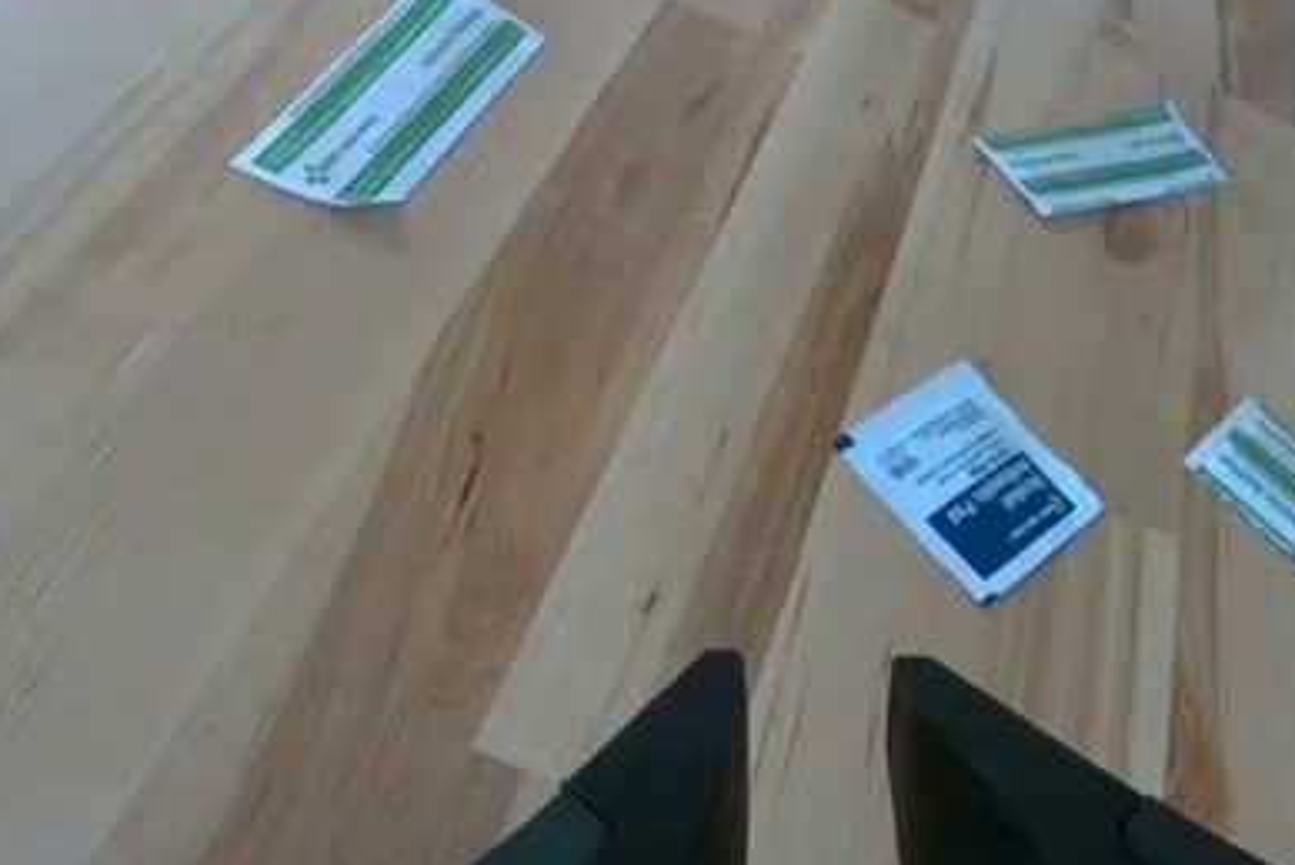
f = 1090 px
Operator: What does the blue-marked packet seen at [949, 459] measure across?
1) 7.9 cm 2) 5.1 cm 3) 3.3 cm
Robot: 2
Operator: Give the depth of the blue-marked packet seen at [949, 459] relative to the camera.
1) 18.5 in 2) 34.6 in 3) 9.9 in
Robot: 3
